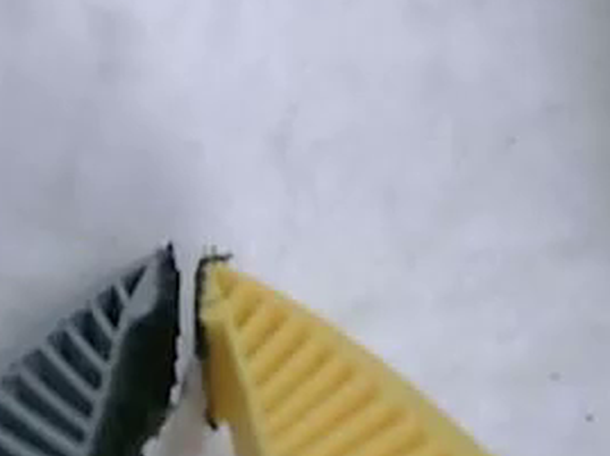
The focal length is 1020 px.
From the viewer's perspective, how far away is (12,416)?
101 millimetres

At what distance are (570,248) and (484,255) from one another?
11mm

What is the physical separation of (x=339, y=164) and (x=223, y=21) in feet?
0.079

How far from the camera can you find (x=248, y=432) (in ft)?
0.347

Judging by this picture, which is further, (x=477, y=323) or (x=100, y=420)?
(x=477, y=323)

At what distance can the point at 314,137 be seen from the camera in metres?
0.134

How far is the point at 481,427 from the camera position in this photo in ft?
0.465

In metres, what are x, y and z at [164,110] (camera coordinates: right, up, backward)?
(-0.019, 0.015, -0.133)

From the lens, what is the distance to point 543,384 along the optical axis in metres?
0.140

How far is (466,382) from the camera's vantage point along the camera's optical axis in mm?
140

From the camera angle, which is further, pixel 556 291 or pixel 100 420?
pixel 556 291

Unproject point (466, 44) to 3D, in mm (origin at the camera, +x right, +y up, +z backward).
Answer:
(21, 23, -130)

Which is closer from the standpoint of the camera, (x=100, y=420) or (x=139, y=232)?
(x=100, y=420)

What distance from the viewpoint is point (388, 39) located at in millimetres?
131

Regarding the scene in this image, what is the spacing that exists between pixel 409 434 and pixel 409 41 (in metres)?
0.053

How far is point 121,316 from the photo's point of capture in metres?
0.119

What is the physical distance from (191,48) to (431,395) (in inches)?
2.22

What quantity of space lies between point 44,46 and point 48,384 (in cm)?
4.7

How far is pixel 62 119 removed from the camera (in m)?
0.134

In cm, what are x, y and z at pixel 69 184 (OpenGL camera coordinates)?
(-3.2, 0.6, -13.6)

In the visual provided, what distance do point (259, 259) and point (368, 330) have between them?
1.7 centimetres
